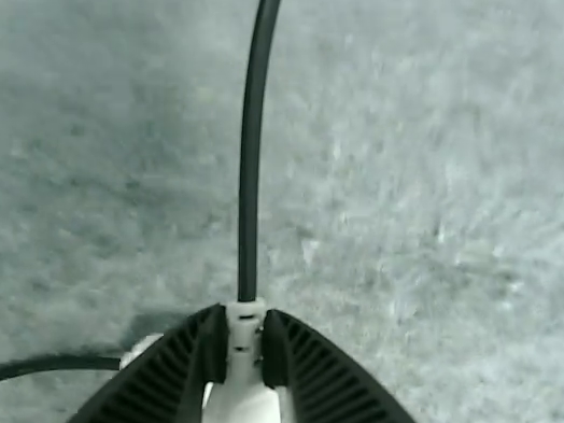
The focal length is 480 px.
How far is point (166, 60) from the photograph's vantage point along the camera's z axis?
0.685ft

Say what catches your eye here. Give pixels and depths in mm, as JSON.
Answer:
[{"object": "small white two-prong plug", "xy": [237, 411], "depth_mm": 128}]

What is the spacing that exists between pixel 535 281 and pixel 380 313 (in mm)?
62

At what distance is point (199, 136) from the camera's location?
207 millimetres

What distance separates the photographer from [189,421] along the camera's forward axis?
0.097 m

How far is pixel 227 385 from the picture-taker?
128 millimetres

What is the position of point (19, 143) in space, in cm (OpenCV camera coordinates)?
(-11.5, -3.0, 21.4)

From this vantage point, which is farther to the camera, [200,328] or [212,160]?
[212,160]

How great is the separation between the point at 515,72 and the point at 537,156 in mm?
35

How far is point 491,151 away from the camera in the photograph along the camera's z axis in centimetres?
19.7

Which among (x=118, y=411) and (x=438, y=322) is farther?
(x=438, y=322)

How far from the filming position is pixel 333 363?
4.03 inches

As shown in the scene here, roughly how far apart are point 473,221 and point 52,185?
17.8 centimetres

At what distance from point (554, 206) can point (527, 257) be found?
0.076 feet

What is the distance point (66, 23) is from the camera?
0.213 meters

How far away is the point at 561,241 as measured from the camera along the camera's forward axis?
19.4 cm

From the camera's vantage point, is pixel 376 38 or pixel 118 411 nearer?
pixel 118 411

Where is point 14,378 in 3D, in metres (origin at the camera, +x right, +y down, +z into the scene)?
(-0.119, 0.075, 0.215)
